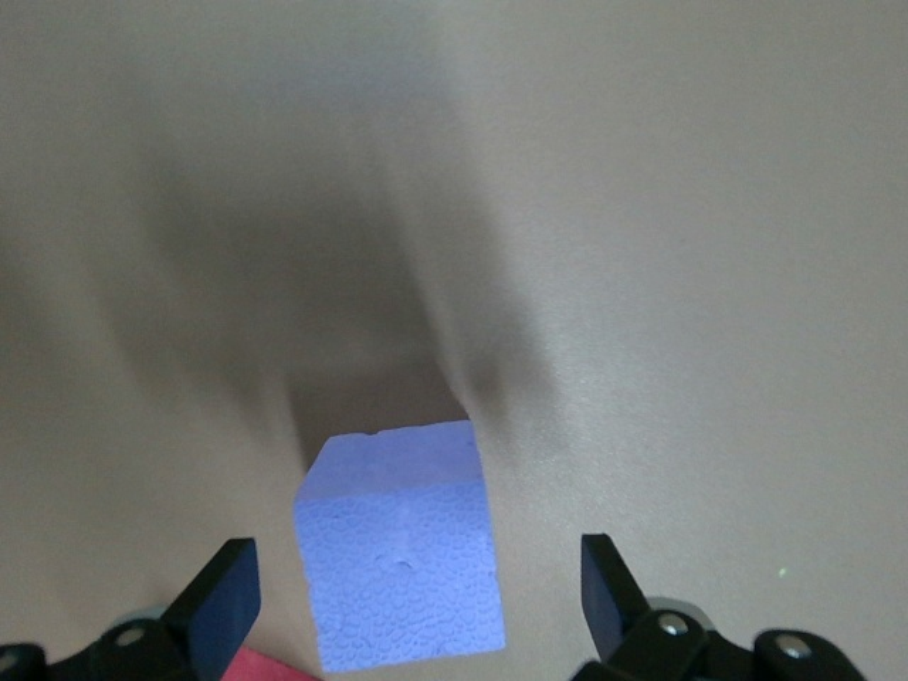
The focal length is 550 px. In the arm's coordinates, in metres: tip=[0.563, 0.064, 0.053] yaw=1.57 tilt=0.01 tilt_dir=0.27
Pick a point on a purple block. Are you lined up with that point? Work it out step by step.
Purple block: pixel (392, 504)
Where the gripper would land: (421, 542)
Gap right in the picture ≈ -0.008 m
Gap up in the picture ≈ 0.013 m
Picture right, in the arm's axes = (cos(yaw), sin(yaw)) = (cos(1.57), sin(1.57)) = (0.001, 1.000)
Picture up, in the arm's axes = (-sin(yaw), cos(yaw)) = (-1.000, 0.001)
Move = gap right * picture right + gap up * picture up = -0.008 * (0.001, 1.000) + 0.013 * (-1.000, 0.001) = (-0.013, -0.008) m
Goal = tip + move = (0.563, 0.064) + (-0.013, -0.008) = (0.550, 0.056) m
Distance to move = sqrt((-0.013)^2 + (-0.008)^2) = 0.015 m
Lined up (within 0.02 m)? 0.015 < 0.02, so yes
